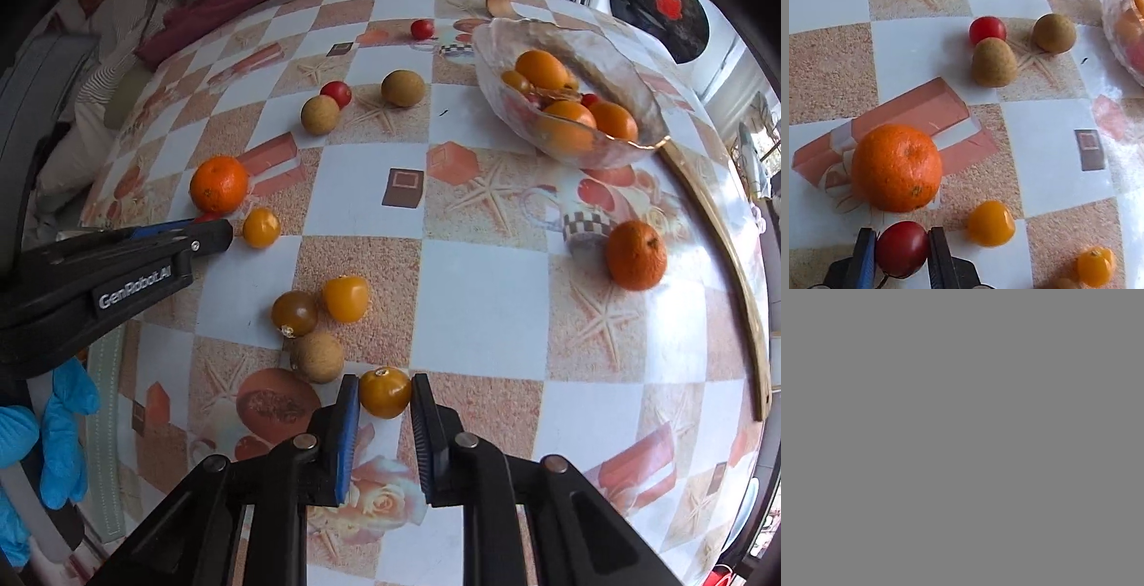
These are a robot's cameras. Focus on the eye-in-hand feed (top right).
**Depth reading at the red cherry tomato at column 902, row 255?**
10.2 cm.

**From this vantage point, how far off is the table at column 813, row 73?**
14.6 cm.

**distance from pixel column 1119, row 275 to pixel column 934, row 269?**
12.9 cm.

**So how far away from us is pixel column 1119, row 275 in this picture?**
15.2 cm.

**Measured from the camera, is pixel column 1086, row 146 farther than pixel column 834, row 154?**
Yes.

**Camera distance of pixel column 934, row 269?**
8.9 cm.

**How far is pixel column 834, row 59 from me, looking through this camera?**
15.1 cm.

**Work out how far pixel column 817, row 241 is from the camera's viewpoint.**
12.1 cm.

